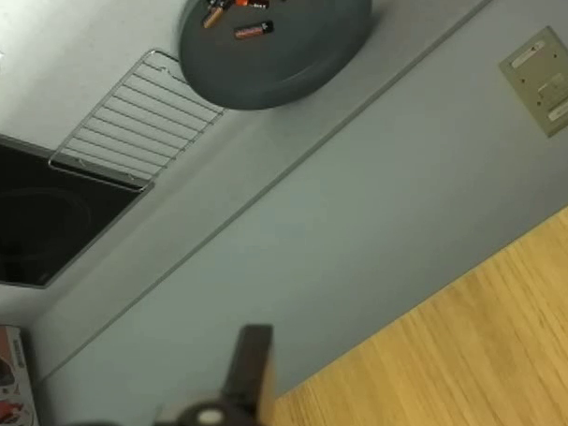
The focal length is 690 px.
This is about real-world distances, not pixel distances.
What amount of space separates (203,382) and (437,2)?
61.6cm

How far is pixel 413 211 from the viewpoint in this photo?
2.776 ft

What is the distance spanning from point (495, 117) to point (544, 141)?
6.8 cm

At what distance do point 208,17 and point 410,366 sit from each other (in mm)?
539

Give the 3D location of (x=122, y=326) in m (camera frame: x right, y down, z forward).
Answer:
(-0.265, 0.187, 1.135)

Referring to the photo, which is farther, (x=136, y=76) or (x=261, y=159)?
(x=261, y=159)

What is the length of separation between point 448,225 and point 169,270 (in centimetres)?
47.0

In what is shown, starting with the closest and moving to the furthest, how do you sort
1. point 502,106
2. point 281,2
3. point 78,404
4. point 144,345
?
point 502,106
point 281,2
point 144,345
point 78,404

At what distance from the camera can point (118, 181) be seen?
40.24 inches

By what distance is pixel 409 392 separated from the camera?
41.9 cm

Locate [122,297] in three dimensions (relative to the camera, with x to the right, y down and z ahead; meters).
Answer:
(-0.266, 0.140, 1.142)

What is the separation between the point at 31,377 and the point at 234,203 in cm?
54.5

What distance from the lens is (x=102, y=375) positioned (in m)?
1.143

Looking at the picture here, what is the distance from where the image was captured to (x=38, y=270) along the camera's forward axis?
3.743 feet

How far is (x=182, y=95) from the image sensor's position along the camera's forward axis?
932mm

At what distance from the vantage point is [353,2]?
0.879m

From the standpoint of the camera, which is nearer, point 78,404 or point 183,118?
point 183,118

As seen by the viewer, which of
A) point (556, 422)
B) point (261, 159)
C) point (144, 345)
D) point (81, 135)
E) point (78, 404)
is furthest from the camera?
point (78, 404)

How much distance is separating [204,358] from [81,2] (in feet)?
1.684

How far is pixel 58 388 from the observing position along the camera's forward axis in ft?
3.953

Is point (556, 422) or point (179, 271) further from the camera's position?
point (179, 271)

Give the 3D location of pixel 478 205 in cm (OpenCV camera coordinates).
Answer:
(22.8, -0.9, 79.6)

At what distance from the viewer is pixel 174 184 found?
1.082 meters
